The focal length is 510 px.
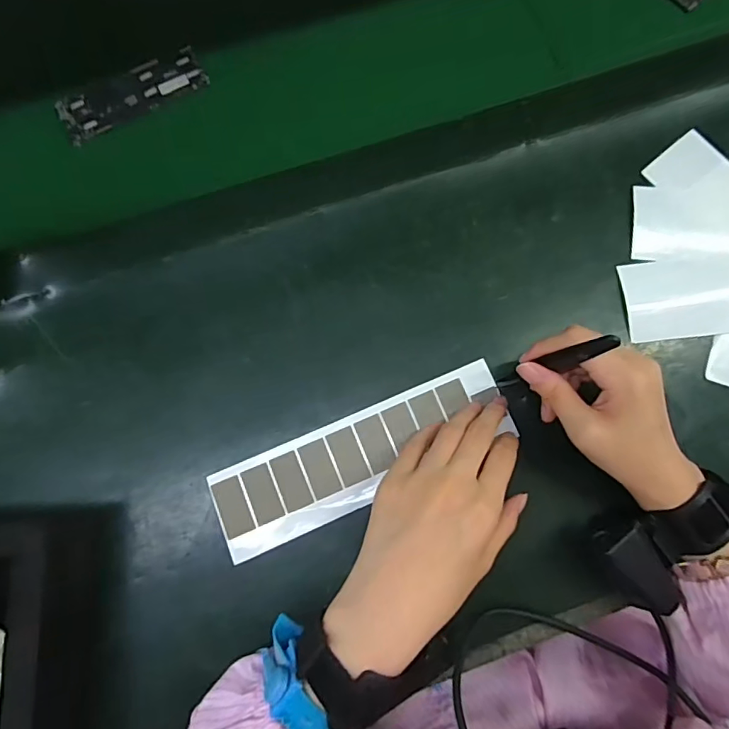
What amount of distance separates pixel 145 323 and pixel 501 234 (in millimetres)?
282

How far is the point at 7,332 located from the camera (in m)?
0.397

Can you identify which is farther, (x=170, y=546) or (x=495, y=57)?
(x=495, y=57)

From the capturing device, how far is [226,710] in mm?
289

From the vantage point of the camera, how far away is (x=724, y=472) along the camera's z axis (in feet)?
1.160

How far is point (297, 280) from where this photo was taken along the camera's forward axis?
1.288 ft

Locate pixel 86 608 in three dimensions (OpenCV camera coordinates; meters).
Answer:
(-0.179, 0.158, 0.347)

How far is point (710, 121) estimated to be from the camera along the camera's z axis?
15.43 inches

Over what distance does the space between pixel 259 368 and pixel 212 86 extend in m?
0.250

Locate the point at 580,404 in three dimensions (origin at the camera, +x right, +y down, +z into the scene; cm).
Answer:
(13.4, 2.5, 30.3)

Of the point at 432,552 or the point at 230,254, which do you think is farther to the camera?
the point at 230,254

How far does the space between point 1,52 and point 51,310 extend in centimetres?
51.9

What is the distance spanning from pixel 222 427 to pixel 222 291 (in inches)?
4.05

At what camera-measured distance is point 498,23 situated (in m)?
0.427

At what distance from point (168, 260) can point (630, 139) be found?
383 millimetres

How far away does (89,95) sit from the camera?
43.6 cm

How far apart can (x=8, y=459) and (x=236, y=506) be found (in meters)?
0.164

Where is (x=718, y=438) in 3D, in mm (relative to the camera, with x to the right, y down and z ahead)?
(265, 55, 358)

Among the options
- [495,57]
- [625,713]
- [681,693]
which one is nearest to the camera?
[681,693]

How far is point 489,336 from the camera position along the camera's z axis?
15.04 inches

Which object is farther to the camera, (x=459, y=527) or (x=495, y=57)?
(x=495, y=57)

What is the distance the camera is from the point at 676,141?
0.396m

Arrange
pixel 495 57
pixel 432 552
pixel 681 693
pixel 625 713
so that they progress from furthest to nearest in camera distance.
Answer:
1. pixel 495 57
2. pixel 625 713
3. pixel 681 693
4. pixel 432 552
